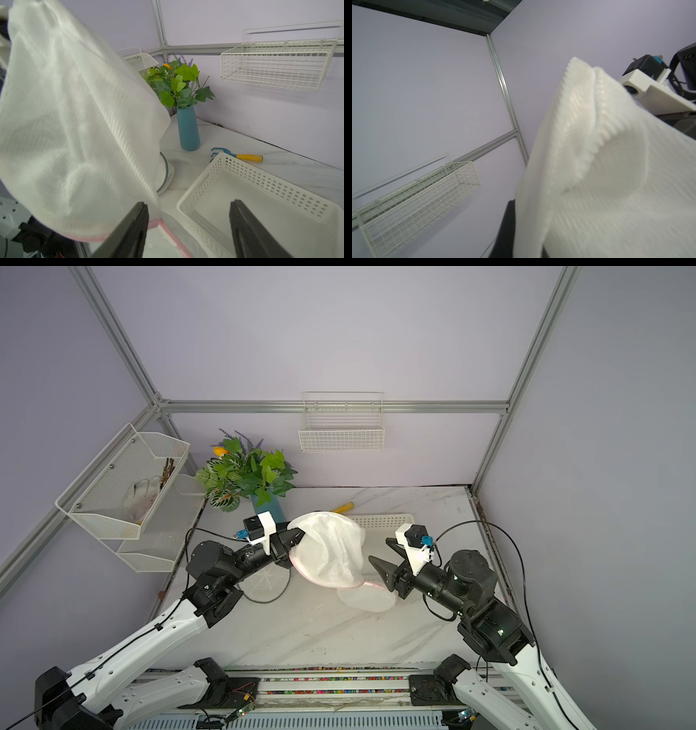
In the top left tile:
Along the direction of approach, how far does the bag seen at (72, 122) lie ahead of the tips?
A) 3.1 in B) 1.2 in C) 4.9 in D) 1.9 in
D
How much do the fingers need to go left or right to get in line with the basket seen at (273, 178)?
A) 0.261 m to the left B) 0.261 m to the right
B
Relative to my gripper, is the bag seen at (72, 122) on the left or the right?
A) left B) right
A
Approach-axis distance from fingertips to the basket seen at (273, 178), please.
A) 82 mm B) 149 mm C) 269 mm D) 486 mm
C
